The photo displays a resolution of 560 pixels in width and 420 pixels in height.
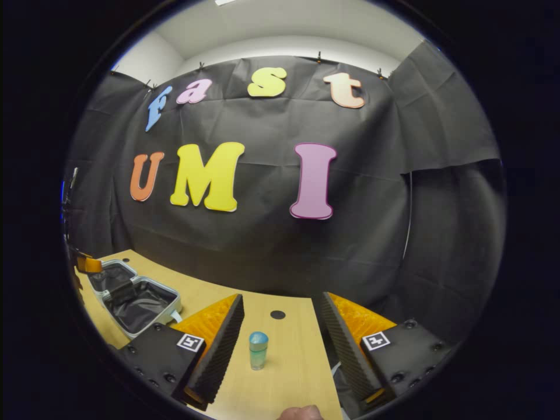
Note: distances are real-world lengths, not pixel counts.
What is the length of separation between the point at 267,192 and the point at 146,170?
2.411ft

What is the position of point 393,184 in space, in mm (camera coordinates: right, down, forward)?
(476, -136, 705)

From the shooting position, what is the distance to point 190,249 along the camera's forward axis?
83.2cm

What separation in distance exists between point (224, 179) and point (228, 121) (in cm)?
32.2

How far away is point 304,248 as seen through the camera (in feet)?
2.48

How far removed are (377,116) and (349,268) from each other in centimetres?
77.3

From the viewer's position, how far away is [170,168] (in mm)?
849

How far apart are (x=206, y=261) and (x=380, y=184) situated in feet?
2.82

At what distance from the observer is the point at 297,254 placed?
76.3 cm

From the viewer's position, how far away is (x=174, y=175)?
845 millimetres

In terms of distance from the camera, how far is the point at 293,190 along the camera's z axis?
28.93 inches

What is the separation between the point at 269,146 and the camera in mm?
755

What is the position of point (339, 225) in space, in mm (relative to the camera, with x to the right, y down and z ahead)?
(235, 65, 733)

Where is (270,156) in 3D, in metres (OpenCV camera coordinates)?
(-0.038, -0.248, 0.754)

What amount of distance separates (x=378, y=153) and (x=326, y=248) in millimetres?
509

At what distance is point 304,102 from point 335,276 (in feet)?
2.85

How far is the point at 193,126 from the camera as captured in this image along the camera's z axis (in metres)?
0.80

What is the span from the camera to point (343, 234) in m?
0.73
